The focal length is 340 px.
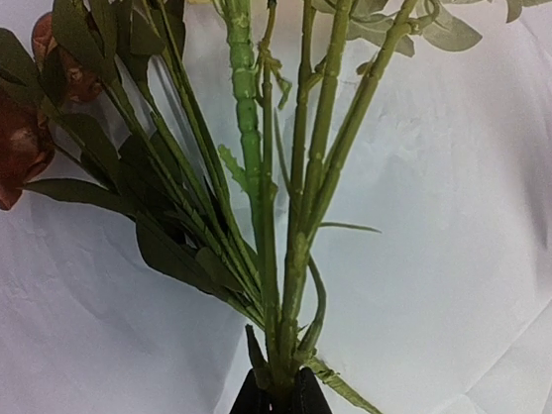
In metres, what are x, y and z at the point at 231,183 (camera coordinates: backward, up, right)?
(-0.146, 0.010, -0.019)

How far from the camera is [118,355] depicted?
0.424ft

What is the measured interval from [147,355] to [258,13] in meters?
0.175

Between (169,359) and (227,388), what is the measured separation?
3.0 cm

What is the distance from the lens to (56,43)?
0.122m

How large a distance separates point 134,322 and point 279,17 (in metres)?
0.166

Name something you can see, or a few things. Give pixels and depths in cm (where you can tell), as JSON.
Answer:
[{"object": "green stems", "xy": [296, 174]}, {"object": "paper", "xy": [450, 225], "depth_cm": 17.2}]

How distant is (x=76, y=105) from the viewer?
13.2cm

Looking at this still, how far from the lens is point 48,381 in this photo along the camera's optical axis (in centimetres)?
11.9

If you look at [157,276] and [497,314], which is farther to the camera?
[497,314]

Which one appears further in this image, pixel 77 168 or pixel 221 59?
pixel 221 59

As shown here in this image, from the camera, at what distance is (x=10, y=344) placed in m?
0.117

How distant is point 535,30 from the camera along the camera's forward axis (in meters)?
0.222

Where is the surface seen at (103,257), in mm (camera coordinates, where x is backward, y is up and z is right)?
(-133, -22, -75)

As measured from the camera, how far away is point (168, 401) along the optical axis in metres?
0.132

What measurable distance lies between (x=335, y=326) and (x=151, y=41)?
15.9 centimetres

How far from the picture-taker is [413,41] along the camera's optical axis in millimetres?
180
